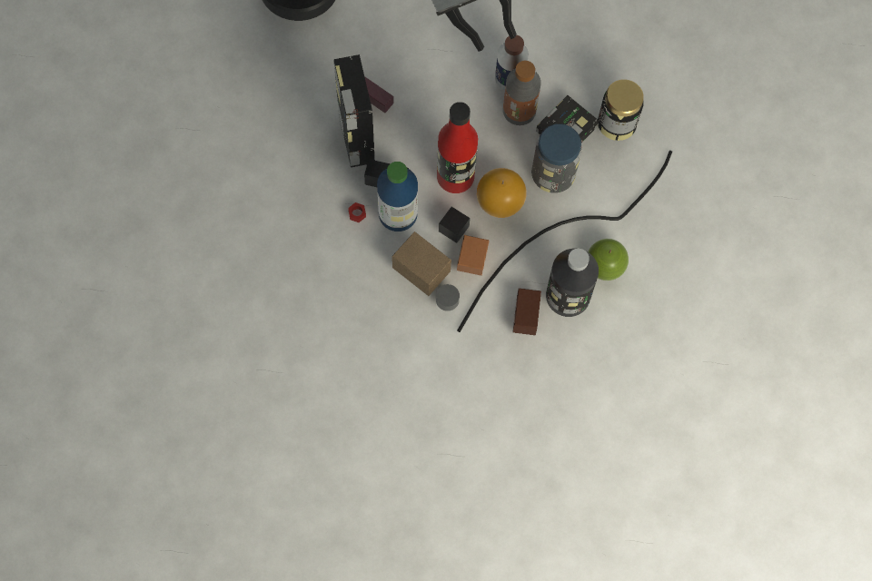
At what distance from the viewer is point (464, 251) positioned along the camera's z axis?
2419mm

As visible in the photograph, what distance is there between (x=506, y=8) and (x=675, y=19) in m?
0.540

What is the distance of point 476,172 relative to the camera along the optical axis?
249.6 cm

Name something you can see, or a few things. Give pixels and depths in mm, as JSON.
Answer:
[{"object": "cube", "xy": [454, 224], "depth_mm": 2428}, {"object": "block", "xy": [472, 255], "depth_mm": 2418}]

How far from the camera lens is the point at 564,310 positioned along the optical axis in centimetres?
239.0

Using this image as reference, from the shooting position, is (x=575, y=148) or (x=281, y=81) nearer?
(x=575, y=148)

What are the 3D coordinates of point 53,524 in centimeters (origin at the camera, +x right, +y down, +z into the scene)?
(-55.8, 34.1, 229.7)

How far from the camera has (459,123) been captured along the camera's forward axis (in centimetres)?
228.1

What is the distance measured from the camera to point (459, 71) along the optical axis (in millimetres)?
2556

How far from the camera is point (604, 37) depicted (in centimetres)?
258.1

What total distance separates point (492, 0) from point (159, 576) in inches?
42.15

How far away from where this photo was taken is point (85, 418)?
7.715 feet

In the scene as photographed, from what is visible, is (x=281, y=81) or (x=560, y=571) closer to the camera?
(x=560, y=571)

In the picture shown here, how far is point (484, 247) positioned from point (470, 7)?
436mm

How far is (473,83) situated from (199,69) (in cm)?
44.4

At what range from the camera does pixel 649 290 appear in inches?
95.82

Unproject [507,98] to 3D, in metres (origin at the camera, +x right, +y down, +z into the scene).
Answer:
(0.112, -0.301, 2.465)
